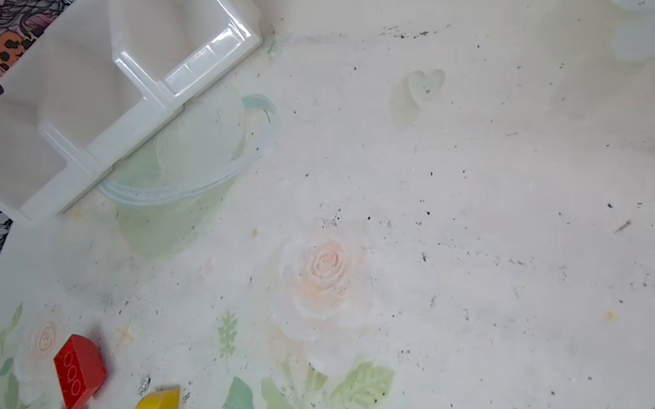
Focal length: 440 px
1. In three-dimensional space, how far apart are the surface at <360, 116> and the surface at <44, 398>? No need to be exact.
446 millimetres
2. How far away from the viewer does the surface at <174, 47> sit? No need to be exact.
542 millimetres
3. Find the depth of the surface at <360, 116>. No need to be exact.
376 millimetres
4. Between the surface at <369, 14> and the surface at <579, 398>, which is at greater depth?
The surface at <369, 14>
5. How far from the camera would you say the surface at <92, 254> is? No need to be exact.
567 millimetres
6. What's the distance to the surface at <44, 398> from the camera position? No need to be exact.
549 millimetres
